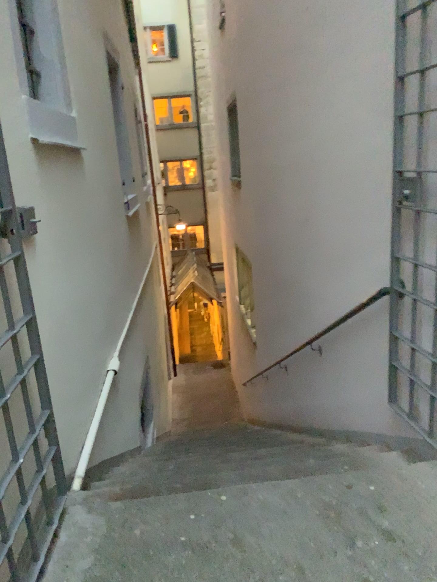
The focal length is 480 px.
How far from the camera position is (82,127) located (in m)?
3.30

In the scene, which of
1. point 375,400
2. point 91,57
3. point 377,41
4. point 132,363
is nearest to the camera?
point 377,41

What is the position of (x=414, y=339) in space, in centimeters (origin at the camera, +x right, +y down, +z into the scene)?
(89, 25, 217)

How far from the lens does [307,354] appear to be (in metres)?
4.27

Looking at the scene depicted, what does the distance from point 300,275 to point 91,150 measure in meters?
2.01

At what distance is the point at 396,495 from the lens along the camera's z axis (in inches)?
70.1

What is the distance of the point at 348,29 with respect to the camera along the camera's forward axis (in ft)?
8.50

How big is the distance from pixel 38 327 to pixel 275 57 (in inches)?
129

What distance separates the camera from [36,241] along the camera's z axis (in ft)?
6.74

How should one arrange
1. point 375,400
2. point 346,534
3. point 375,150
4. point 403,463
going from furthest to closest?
1. point 375,400
2. point 375,150
3. point 403,463
4. point 346,534

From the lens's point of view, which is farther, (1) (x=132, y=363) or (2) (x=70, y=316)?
(1) (x=132, y=363)

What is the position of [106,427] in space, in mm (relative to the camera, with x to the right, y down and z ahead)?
(-857, 1108, 3699)

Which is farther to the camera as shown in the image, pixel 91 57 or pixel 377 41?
pixel 91 57

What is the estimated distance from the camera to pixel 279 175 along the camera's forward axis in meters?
4.40

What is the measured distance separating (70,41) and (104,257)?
5.00 feet

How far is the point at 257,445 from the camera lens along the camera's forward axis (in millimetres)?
3227

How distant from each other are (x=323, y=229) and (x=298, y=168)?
0.72 m

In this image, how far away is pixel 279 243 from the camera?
4707 millimetres

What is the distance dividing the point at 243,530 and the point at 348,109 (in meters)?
2.24

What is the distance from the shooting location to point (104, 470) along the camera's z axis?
2.75 meters

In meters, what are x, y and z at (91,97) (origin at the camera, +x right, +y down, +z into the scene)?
(-0.97, -1.44, 3.66)

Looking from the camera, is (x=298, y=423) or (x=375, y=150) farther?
(x=298, y=423)

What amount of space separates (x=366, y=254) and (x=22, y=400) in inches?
75.7
